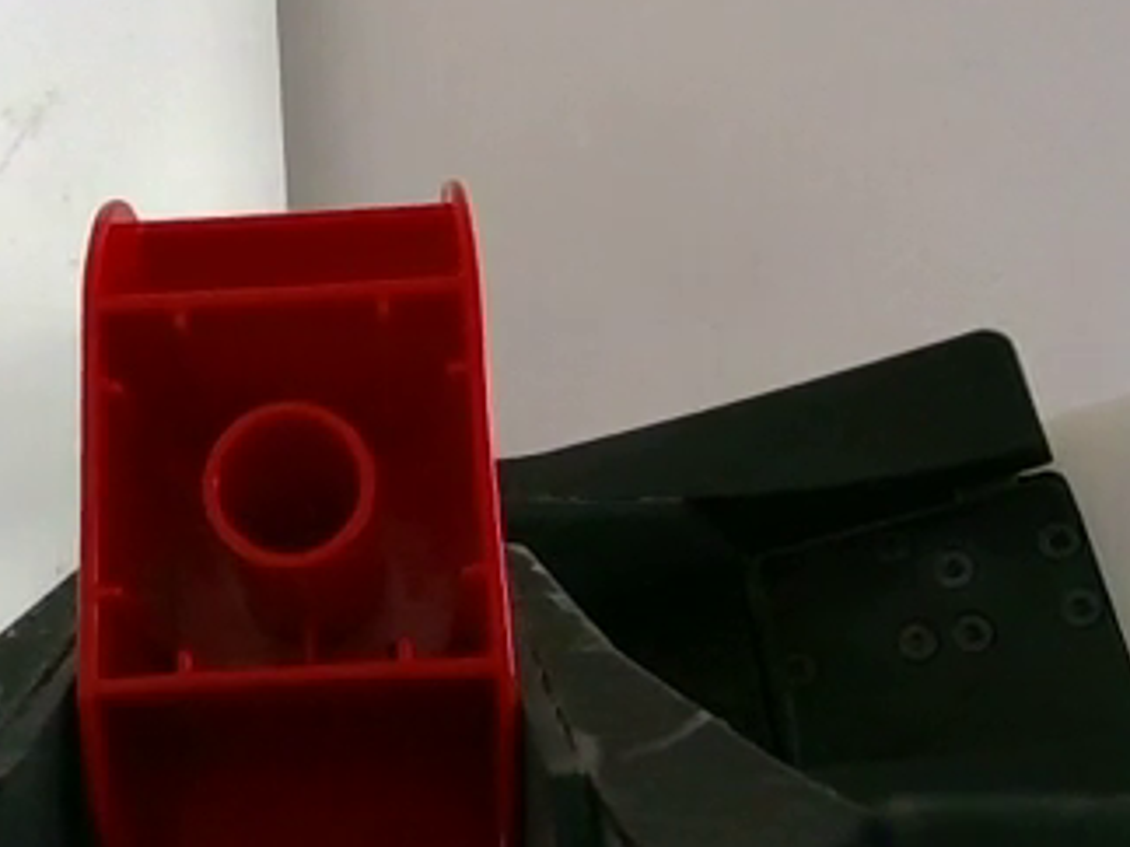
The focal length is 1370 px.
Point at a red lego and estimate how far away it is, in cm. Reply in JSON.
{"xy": [299, 705], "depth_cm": 11.0}
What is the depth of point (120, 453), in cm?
11.9
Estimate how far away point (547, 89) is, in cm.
75.3
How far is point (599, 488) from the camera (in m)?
0.194
